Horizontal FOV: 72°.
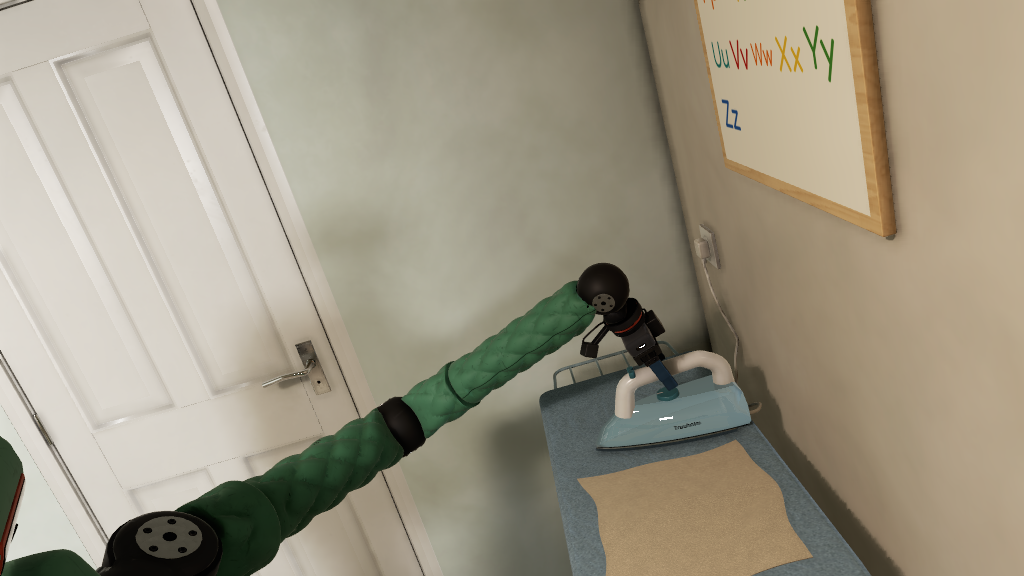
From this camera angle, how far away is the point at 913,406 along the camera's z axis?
828 mm

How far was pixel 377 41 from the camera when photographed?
1554mm

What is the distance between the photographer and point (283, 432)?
6.105 feet

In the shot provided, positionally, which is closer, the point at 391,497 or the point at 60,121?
the point at 60,121

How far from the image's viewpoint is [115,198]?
5.411ft

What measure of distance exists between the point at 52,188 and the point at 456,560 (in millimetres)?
1407

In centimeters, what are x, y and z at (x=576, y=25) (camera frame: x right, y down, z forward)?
(14.4, -58.5, 156.5)

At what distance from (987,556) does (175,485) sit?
184.5 centimetres

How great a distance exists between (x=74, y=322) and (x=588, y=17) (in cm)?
144.2

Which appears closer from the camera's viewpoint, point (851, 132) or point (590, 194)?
point (851, 132)

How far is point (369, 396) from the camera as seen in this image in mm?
1823

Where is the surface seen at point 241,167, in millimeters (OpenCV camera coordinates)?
(-632, -282, 1640)

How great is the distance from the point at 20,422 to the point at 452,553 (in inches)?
46.40

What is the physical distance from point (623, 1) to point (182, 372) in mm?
1402

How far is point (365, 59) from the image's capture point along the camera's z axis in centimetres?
156.5

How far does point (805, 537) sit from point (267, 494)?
769 mm

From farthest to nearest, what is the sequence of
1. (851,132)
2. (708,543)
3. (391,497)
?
1. (391,497)
2. (708,543)
3. (851,132)

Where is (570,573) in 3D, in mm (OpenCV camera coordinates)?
(169, 826, 2031)

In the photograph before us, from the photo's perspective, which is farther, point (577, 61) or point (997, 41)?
point (577, 61)

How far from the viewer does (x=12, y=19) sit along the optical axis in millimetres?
1518

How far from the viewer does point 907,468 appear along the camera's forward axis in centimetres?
89.1

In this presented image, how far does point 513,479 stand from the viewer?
192.3 centimetres

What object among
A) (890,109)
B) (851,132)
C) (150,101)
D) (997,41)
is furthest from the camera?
(150,101)
